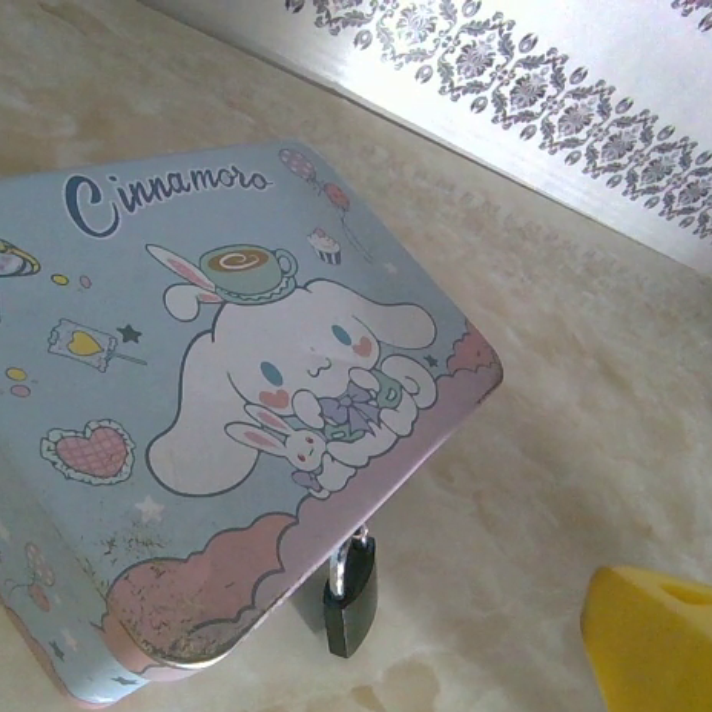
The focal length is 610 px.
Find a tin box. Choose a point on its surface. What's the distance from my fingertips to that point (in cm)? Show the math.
Where the fingertips would meet: pixel (283, 593), depth ≈ 9.4 cm
Tin box: pixel (181, 382), depth ≈ 15.1 cm
Ahead = object depth - fingertip depth = 15.1 - 9.4 = 5.7 cm
Right of the fingertips ≈ -2.5 cm
Down from the fingertips ≈ -3.2 cm
Distance = sqrt(ahead^2 + right^2 + down^2) = sqrt(5.7^2 + (-2.5)^2 + (-3.2)^2) = 7.0 cm
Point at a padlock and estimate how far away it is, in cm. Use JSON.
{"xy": [352, 605], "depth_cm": 19.5}
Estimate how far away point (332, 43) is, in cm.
45.6
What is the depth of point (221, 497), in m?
0.138
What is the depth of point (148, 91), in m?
0.352
